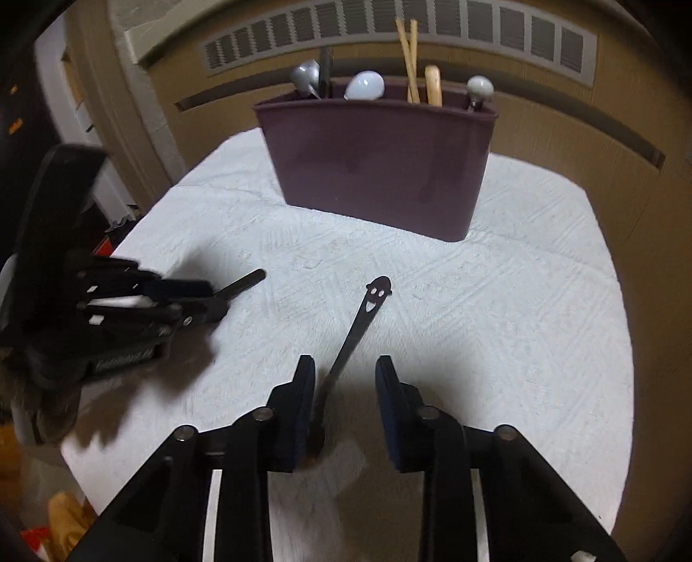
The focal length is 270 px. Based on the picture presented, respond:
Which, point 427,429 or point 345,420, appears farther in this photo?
point 345,420

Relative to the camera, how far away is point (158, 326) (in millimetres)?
116

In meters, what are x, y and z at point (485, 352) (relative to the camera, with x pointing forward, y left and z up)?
(0.142, -0.084, -0.036)

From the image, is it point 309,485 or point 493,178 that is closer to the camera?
point 309,485

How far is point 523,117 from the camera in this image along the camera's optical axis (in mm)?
214

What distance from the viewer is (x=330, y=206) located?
0.223m

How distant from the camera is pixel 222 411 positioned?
0.457 feet

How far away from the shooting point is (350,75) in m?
0.274

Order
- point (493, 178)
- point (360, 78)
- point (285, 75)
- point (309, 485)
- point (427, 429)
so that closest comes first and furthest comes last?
point (427, 429)
point (309, 485)
point (360, 78)
point (493, 178)
point (285, 75)

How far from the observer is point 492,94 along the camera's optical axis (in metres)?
0.131

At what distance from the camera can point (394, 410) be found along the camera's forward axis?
8.3cm

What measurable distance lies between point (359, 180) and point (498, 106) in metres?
0.226

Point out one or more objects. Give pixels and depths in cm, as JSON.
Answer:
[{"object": "dark handle", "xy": [247, 279], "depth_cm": 19.5}, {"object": "holder", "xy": [376, 172], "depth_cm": 17.4}]

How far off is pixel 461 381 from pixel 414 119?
15.4 centimetres

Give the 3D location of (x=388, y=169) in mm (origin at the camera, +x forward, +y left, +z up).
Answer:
(167, -30, 85)

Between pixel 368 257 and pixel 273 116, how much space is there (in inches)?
5.29

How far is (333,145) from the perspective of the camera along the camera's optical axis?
17.0cm

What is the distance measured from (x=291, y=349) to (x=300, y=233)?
0.105m
